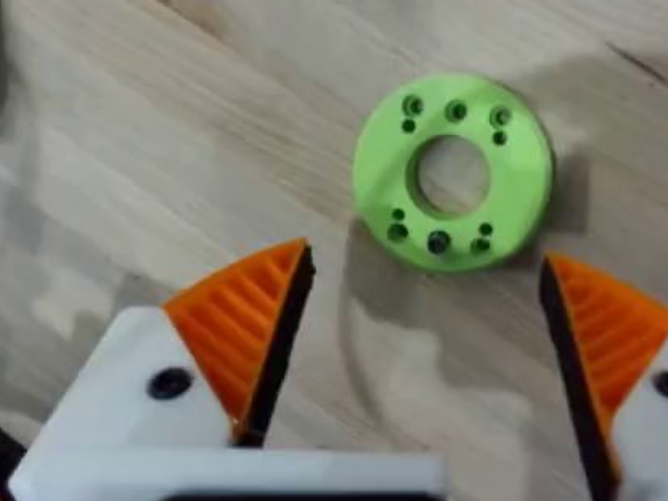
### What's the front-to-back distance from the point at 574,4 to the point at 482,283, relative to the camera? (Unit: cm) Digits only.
3.8

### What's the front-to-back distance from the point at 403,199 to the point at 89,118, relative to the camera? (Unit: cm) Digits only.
7.3

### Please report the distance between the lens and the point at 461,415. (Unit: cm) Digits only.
29.3

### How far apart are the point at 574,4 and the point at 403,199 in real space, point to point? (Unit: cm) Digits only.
11.1

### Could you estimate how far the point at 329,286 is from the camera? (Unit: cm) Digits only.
30.4

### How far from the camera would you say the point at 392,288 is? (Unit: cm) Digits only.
29.2

